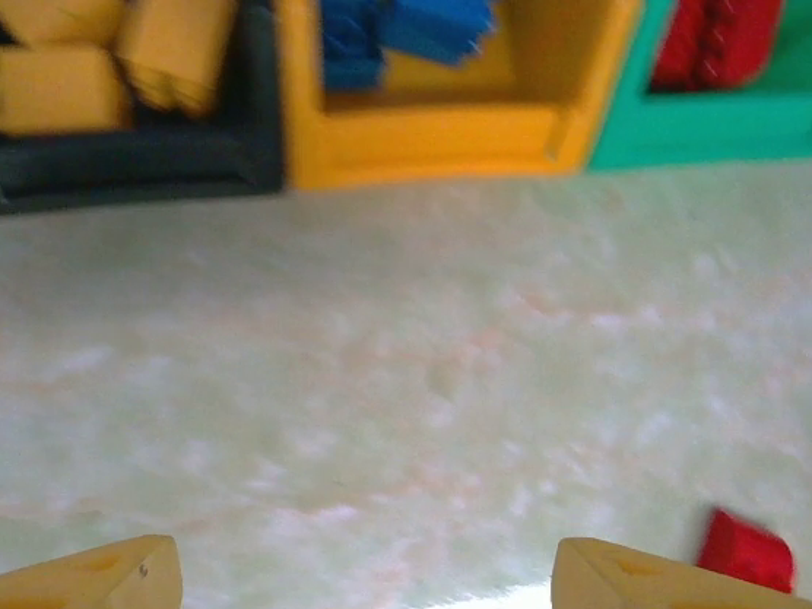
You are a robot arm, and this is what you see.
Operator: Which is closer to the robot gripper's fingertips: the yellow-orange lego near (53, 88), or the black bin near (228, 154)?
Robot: black bin
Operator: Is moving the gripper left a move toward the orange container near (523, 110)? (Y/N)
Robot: N
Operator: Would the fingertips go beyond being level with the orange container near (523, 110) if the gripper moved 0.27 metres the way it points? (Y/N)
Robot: Y
